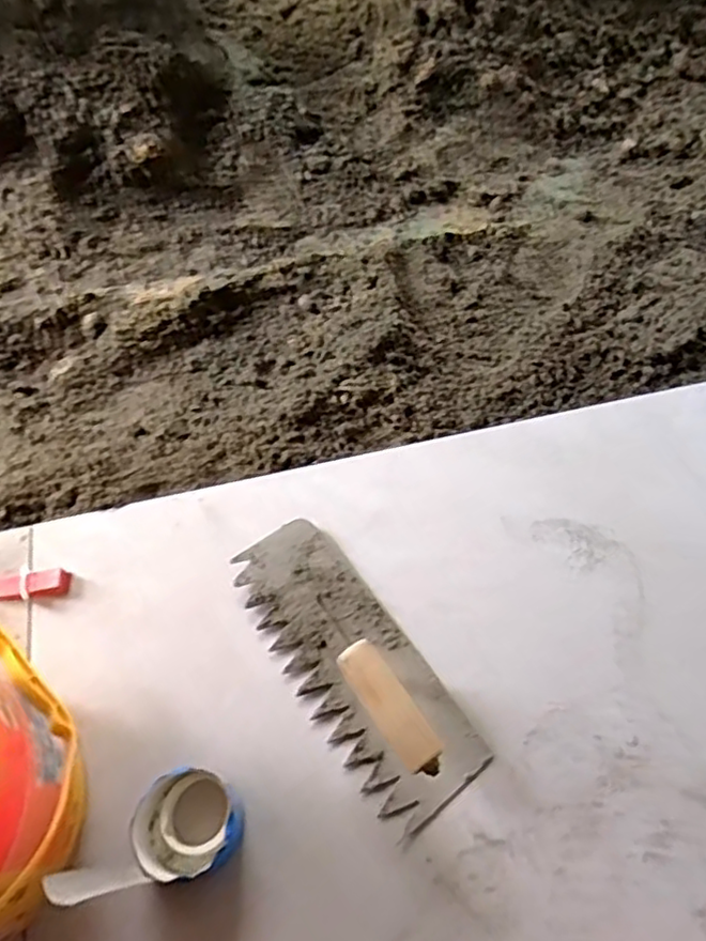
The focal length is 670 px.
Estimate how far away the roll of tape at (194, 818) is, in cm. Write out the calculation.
Edges: (188, 767), (188, 880)
True span ≈ 8.8 cm
Span in the image = 880 - 767 = 113 px
Distance = focal length × true span / span in the image = 670 × 8.8 / 113 = 52.2 cm
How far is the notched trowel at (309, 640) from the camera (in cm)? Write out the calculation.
Edges: (260, 539), (451, 802)
True span ≈ 27.9 cm
Span in the image = √((451 - 260)² + (802 - 539)²) = 325 px
Distance = focal length × true span / span in the image = 670 × 27.9 / 325 = 57.5 cm
